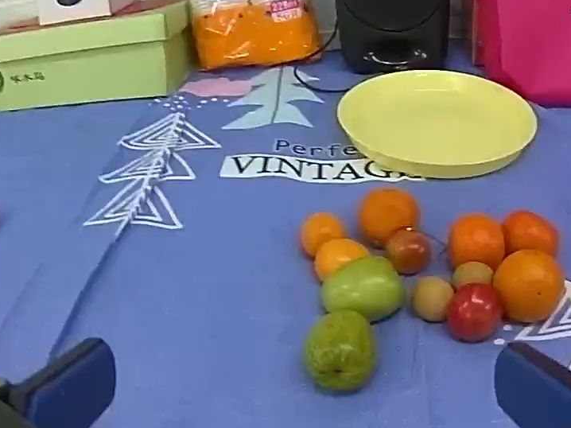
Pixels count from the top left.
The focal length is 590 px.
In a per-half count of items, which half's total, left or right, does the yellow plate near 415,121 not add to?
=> Left
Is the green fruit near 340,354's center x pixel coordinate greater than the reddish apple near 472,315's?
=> No
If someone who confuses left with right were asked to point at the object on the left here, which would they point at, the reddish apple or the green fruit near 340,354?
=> The reddish apple
